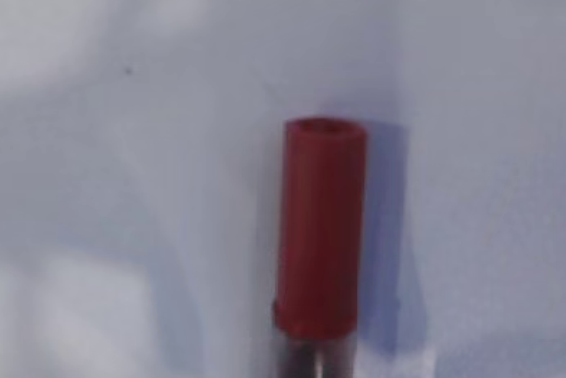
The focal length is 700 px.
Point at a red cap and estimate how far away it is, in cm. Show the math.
Pixel: (326, 149)
Endpoints: (314, 337), (326, 118)
Apparent size = sqrt((326 - 314)^2 + (337 - 118)^2) = 219 px
Physical size: about 3.4 cm
Depth = focal length * physical size / apparent size = 700 * 3.4 / 219 = 10.9 cm
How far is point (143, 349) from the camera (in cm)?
12.9
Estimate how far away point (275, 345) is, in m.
0.118
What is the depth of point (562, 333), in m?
0.126
